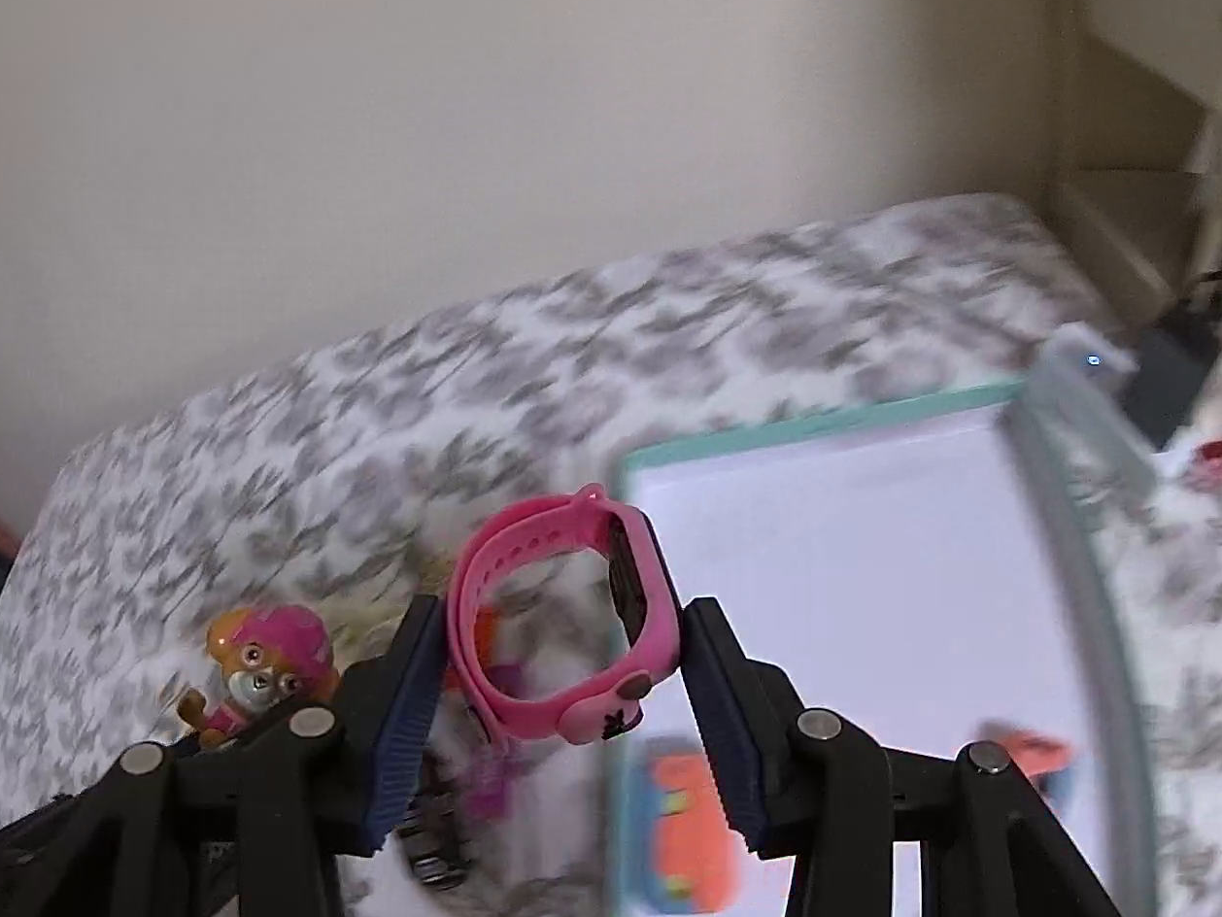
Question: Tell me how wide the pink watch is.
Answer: 0.045 metres

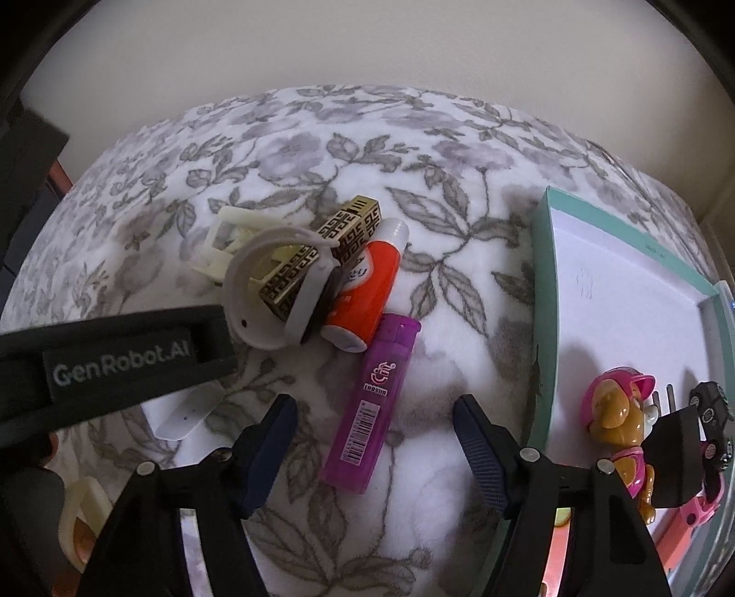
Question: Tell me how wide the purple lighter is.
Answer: 0.017 metres

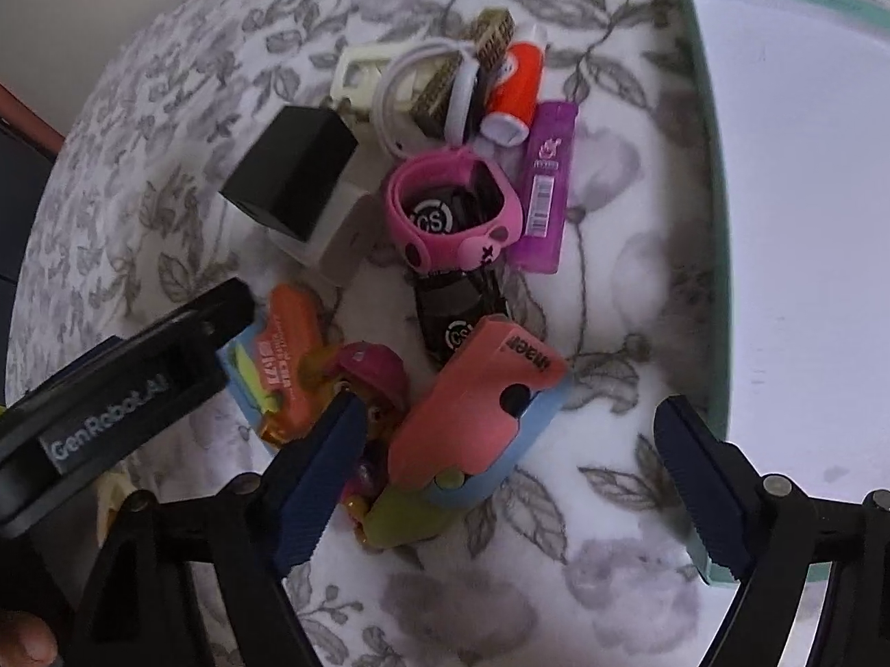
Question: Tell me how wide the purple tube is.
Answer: 0.019 metres

